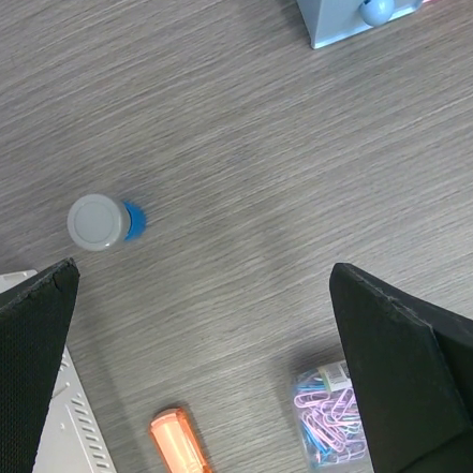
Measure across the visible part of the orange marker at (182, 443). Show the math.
True size ≈ 2.5 cm
Edge pixels: (160, 453), (195, 438)
Size in pixels = sqrt((195 - 160)^2 + (453 - 438)^2) = 38 px
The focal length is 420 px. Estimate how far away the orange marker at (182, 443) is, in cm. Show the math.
Depth = focal length * true size / size in pixels = 420 * 2.5 / 38 = 27.6 cm
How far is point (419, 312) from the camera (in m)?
0.097
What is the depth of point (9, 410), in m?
0.098
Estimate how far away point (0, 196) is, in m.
0.307
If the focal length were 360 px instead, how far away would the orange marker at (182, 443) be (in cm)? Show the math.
Depth = focal length * true size / size in pixels = 360 * 2.5 / 38 = 23.7 cm
